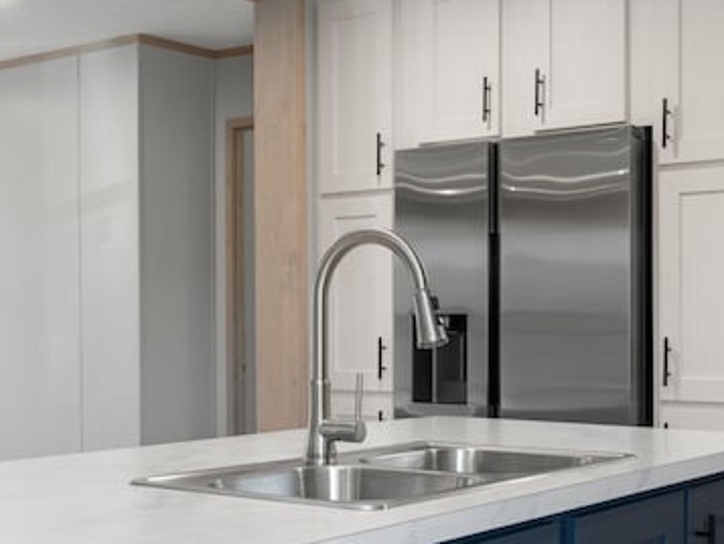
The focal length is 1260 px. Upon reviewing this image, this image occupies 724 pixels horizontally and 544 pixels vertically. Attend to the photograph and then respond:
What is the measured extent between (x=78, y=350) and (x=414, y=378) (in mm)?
2102

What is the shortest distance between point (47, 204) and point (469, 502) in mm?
4624

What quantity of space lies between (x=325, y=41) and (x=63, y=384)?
220 centimetres

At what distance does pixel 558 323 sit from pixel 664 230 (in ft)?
1.44

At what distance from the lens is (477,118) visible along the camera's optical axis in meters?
4.36

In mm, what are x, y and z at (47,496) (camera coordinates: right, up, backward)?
(-462, -329, -1838)

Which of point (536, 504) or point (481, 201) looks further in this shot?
point (481, 201)

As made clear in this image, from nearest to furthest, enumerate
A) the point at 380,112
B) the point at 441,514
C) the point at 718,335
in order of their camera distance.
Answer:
the point at 441,514, the point at 718,335, the point at 380,112

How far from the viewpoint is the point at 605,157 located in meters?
3.94

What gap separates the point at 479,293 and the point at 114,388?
2.20 meters

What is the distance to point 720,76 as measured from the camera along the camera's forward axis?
3.90 m

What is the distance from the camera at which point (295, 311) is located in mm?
4780

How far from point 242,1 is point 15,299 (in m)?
2.02

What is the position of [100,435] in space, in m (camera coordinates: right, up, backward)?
(-1.21, -0.75, -5.79)

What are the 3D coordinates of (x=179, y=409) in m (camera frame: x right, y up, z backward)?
(-0.85, -0.64, -5.86)

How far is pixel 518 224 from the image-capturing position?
412 cm

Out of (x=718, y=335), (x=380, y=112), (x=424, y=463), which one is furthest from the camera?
(x=380, y=112)

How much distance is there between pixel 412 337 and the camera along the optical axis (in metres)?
4.44

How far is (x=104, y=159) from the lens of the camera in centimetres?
580

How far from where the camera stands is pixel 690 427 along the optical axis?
3.91m

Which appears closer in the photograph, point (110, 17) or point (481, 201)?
point (481, 201)

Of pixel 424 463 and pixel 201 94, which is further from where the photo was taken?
pixel 201 94

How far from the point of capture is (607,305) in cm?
394
